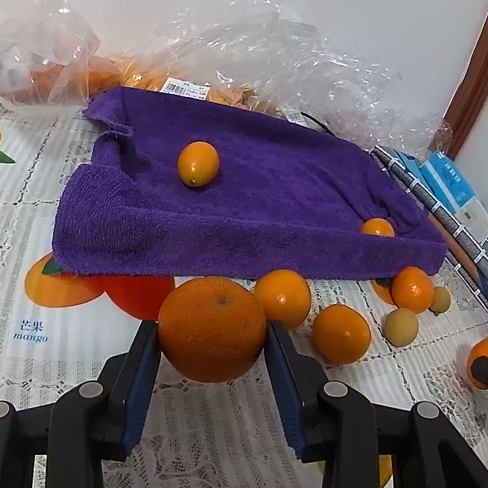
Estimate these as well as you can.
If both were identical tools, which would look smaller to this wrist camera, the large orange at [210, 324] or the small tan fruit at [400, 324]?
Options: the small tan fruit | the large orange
the small tan fruit
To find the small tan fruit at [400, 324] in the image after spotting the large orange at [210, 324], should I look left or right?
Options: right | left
right
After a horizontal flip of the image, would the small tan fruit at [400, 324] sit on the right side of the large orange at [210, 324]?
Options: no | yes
no
